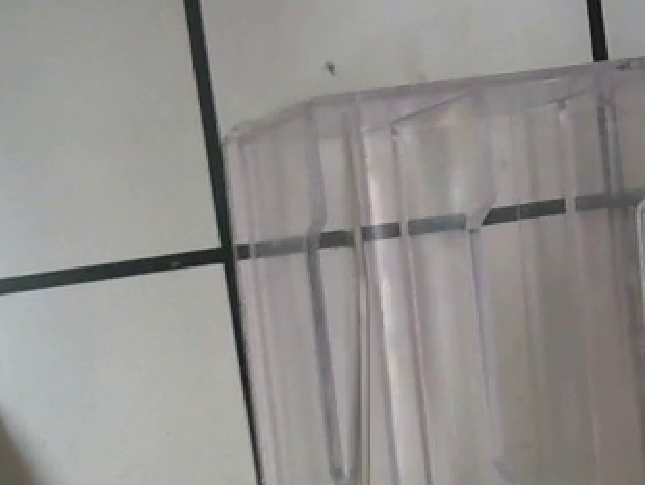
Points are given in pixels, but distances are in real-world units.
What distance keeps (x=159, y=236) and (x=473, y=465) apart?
9.9 cm

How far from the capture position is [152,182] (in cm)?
20.4

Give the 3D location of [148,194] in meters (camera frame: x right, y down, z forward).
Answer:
(-0.042, -0.011, 0.204)

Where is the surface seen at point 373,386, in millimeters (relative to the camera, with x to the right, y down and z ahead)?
(13, 36, 206)

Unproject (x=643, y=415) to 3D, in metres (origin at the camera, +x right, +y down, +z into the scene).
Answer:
(0.085, 0.046, 0.211)

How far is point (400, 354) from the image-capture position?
207 millimetres

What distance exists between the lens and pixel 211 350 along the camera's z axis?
20.5cm

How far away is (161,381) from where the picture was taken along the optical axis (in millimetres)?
204

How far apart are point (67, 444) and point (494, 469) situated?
108 mm

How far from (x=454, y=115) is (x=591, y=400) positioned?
0.082m

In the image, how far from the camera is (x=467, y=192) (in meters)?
0.208

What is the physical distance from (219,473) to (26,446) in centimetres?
4.8

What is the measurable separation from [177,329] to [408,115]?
3.08 inches

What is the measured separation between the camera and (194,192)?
0.204 metres

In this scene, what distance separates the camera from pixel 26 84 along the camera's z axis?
0.662 feet

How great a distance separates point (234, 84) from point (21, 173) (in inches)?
2.19

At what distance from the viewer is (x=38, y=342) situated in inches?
7.95

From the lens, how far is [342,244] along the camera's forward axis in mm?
206
